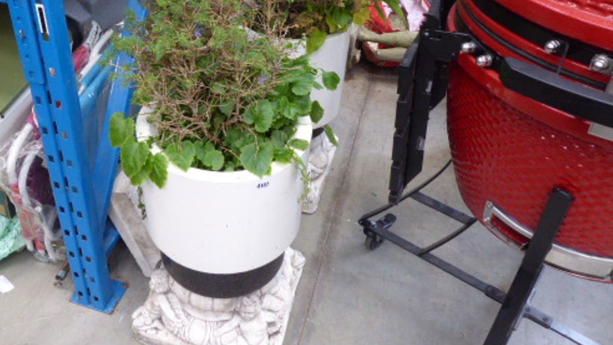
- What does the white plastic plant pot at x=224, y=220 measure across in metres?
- Around 0.34 meters.
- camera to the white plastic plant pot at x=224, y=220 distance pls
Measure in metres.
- Around 1.55 meters.
